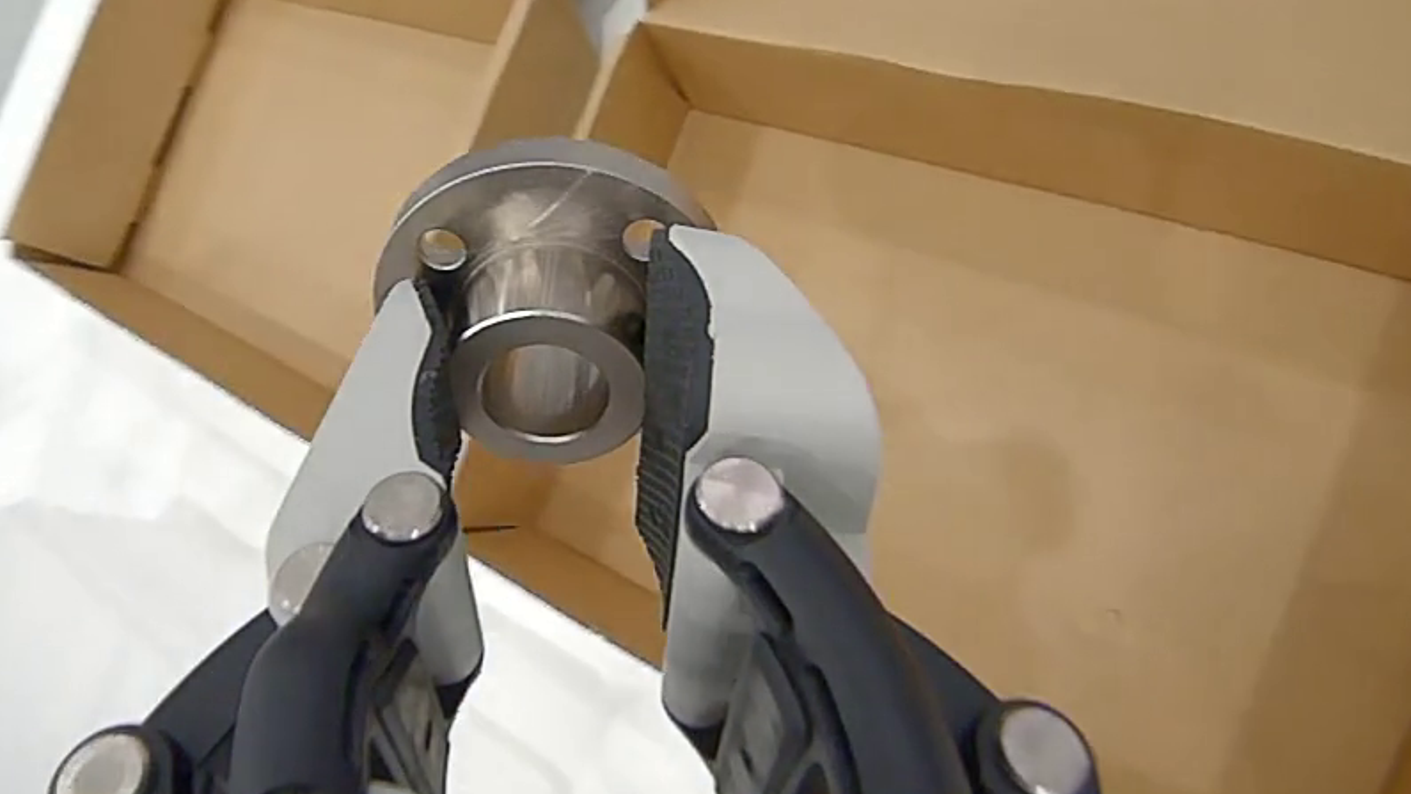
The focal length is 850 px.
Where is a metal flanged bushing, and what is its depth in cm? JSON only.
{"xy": [552, 226], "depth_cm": 12.8}
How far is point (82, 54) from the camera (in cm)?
51.3
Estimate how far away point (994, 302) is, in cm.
31.4
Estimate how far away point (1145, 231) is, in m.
0.294
